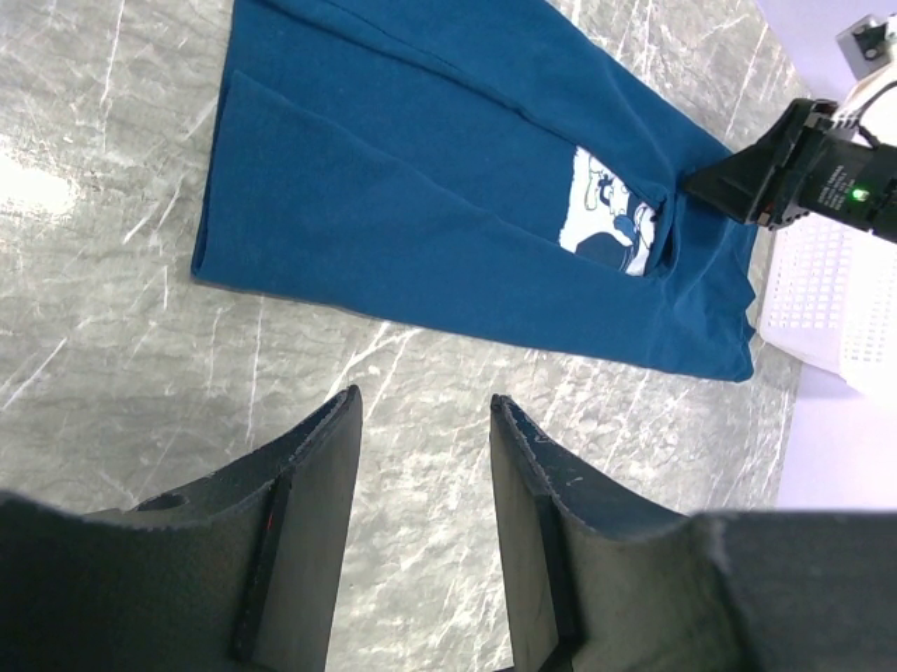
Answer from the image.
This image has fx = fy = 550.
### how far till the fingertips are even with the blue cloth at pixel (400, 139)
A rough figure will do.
About 9in

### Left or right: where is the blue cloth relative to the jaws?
Left

